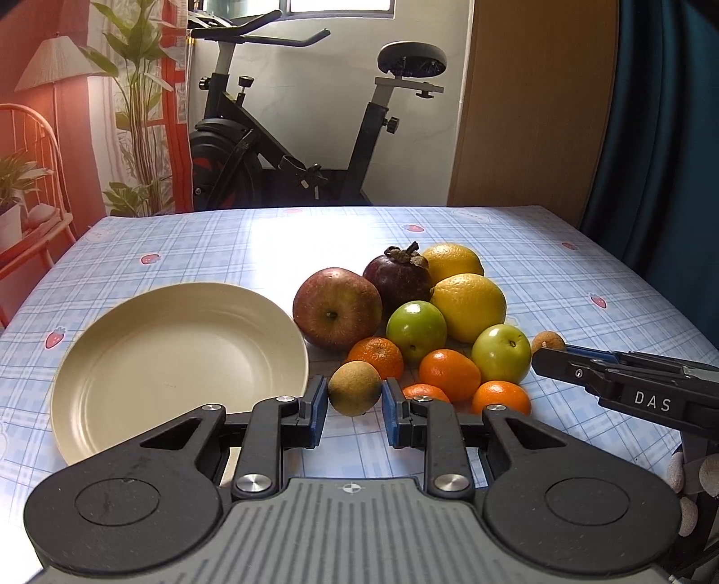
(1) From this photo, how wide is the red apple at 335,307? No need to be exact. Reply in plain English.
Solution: Around 61 mm across.
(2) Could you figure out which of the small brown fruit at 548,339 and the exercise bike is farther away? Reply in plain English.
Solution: That's the exercise bike.
